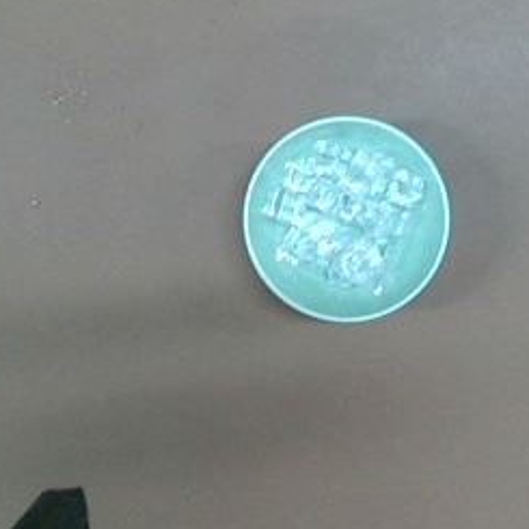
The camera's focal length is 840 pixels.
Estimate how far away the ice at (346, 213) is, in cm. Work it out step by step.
Real size ≈ 9.1 cm
Opposite edges: (280, 185), (402, 238)
Size in the image = √((402 − 280)² + (238 − 185)²) = 133 px
Distance from the camera = focal length × real size / size in the image = 840 × 9.1 / 133 = 57.5 cm
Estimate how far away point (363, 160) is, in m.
0.572
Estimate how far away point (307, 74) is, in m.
0.594
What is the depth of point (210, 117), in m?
0.595
